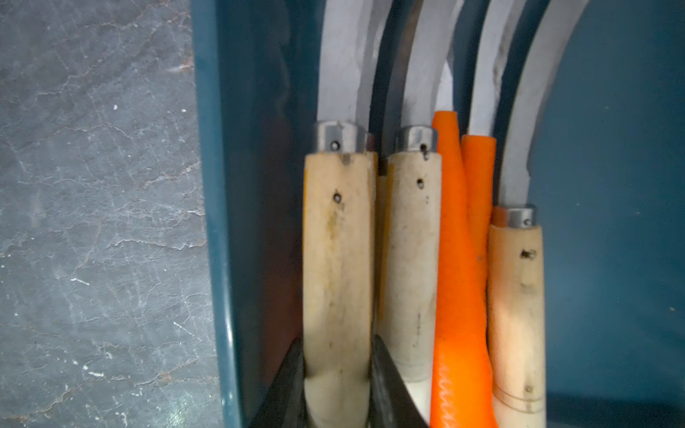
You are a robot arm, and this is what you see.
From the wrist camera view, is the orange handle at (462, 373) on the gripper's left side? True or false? false
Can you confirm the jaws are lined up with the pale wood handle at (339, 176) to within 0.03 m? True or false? false
